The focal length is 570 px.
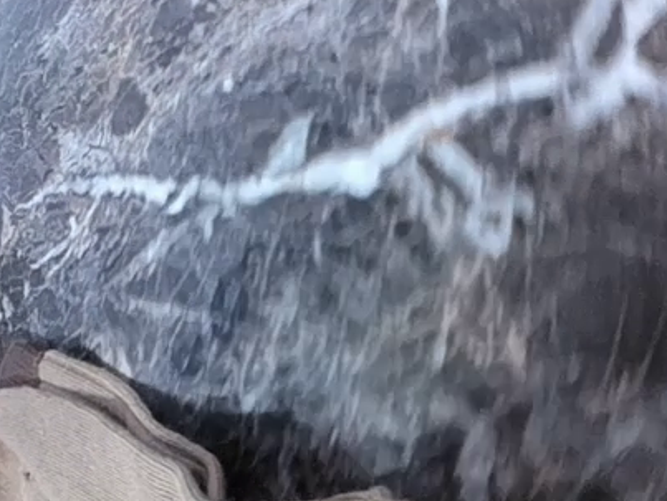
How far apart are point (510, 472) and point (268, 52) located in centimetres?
9.1

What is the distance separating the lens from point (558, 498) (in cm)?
7.5

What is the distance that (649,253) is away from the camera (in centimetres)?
7.0

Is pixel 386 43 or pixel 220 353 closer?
pixel 386 43

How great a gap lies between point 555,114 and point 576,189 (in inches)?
0.46

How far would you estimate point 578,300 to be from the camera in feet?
0.249

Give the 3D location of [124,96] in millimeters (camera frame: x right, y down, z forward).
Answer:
(-56, -42, 142)

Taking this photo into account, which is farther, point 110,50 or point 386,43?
point 110,50

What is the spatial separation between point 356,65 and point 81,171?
0.094 meters

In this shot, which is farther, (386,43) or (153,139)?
(153,139)

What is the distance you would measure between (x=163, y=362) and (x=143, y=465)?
0.088 feet

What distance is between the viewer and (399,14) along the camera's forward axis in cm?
9.4

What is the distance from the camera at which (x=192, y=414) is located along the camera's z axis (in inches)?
4.83

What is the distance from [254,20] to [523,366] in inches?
3.47

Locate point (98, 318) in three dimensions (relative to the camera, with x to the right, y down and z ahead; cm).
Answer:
(-6.5, 1.7, 14.6)

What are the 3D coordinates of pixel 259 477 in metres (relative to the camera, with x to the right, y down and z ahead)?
(-0.016, 0.047, 0.111)

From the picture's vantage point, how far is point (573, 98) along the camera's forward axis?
7.7cm

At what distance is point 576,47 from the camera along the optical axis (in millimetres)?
77

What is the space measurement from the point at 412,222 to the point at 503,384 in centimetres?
3.0

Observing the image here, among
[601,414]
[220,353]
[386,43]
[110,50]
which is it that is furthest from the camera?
[110,50]

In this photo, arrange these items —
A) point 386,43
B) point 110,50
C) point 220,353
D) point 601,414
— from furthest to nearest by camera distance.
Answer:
point 110,50 > point 220,353 > point 386,43 > point 601,414

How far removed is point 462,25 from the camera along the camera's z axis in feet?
0.287

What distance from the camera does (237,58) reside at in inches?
4.61
